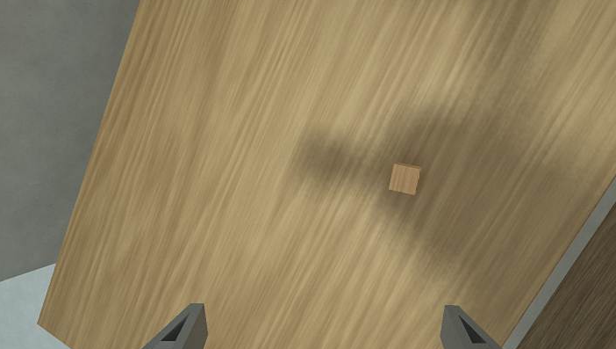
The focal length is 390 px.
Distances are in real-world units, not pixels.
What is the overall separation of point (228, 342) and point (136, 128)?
30.3cm

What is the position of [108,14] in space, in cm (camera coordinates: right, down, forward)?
(-30.2, -24.2, 61.7)

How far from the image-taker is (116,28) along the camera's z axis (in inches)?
25.25

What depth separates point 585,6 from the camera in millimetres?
351

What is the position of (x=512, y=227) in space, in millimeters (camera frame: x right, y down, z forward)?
(209, 54, 388)

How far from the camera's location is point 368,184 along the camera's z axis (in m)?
0.431

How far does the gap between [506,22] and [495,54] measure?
0.031m

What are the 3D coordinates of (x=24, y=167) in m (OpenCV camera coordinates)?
(-0.427, -0.010, 0.617)

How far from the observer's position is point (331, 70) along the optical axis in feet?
1.418

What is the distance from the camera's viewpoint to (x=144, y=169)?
1.721 feet

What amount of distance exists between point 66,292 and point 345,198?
44.8 cm

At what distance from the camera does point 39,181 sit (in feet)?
2.136

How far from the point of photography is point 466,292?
1.340 ft

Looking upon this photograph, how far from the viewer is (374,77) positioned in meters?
0.418

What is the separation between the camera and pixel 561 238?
1.229 ft
